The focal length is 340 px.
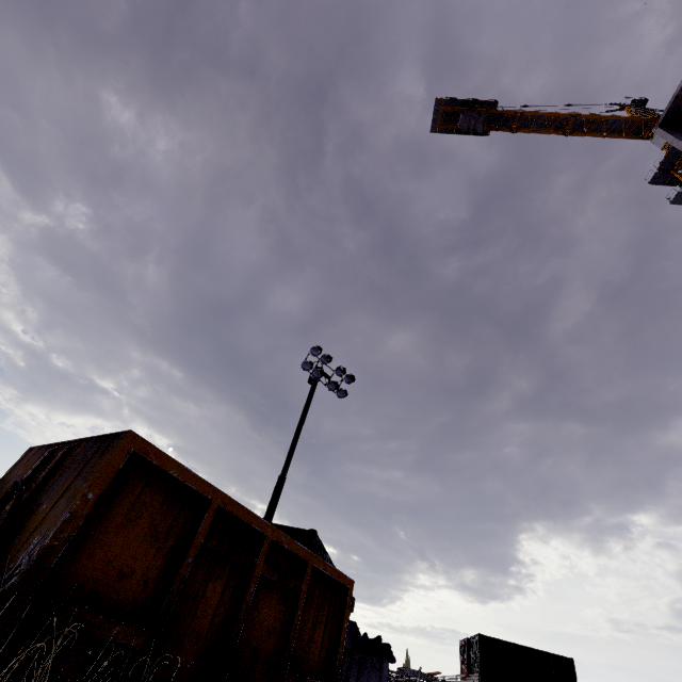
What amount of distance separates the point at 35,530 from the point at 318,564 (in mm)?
2822

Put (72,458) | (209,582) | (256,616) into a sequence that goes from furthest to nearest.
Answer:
(256,616)
(209,582)
(72,458)

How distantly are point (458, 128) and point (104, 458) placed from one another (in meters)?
44.4

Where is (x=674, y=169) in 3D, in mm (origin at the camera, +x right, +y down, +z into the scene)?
(29984, -15400, 30703)

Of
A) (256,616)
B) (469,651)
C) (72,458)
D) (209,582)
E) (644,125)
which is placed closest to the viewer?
(72,458)

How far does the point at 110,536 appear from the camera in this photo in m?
2.36

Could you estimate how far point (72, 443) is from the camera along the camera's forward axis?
294 cm

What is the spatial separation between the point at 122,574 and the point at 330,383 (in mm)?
14048

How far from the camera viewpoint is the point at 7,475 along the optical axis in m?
3.18

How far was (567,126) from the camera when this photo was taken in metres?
36.8

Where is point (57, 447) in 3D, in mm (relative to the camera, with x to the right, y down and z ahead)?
(-2528, 944, 3035)

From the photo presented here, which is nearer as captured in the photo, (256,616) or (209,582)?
(209,582)

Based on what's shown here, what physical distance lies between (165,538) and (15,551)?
0.88 metres

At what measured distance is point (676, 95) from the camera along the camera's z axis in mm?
16797

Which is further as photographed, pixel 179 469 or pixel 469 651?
pixel 469 651

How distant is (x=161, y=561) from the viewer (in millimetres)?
2607

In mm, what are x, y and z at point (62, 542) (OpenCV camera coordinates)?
(-1705, 1235, 2086)

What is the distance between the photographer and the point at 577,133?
1442 inches

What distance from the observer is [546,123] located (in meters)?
36.9

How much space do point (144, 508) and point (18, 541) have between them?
2.32 ft

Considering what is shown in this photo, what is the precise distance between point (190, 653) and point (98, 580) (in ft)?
3.34

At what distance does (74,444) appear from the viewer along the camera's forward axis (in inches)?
112

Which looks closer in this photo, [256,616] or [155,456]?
[155,456]
